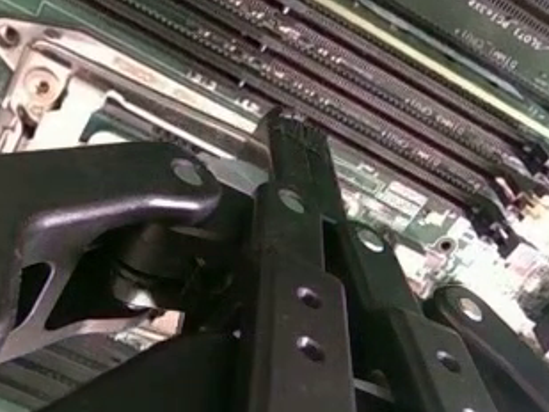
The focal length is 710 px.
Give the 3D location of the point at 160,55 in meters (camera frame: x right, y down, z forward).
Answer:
(-0.027, -0.036, 0.167)

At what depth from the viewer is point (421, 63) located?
166 millimetres

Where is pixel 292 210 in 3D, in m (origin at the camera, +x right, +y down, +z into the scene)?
(0.003, 0.001, 0.122)

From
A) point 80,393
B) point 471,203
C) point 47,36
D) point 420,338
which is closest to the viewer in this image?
point 80,393

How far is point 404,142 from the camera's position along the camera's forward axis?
0.18 meters

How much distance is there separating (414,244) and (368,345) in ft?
0.30

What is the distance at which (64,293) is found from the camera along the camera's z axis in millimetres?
106

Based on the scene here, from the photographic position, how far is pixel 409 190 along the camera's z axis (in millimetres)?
188

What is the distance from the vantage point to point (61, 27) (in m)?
0.16

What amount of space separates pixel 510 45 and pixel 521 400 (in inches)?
3.66

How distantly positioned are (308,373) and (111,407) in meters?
0.02

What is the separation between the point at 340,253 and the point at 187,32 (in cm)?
7.1

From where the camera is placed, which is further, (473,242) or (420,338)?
(473,242)

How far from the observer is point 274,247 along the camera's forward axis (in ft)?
0.35

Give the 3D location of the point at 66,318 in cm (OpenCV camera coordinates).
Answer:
(-3.1, 1.7, 10.4)

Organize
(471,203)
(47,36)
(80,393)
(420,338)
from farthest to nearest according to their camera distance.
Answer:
(471,203) → (47,36) → (420,338) → (80,393)

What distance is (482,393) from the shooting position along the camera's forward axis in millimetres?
93

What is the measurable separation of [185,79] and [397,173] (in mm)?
58

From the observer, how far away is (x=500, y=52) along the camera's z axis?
0.557 feet

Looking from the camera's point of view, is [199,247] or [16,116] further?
[16,116]

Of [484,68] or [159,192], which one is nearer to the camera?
[159,192]

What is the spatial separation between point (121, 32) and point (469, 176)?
9.4 cm

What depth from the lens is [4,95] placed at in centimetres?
17.2
